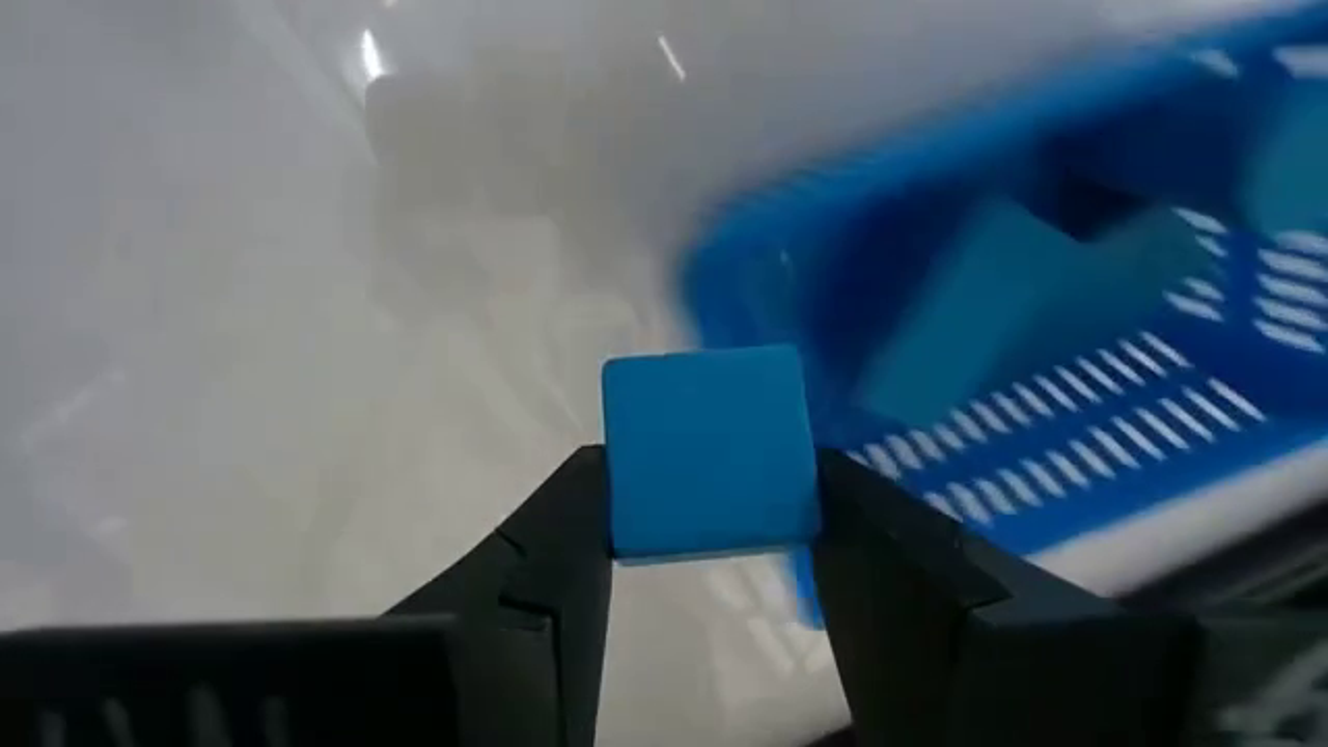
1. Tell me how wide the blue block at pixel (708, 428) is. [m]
0.03 m or so.
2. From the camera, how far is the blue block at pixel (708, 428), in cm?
The blue block at pixel (708, 428) sits about 9 cm away.
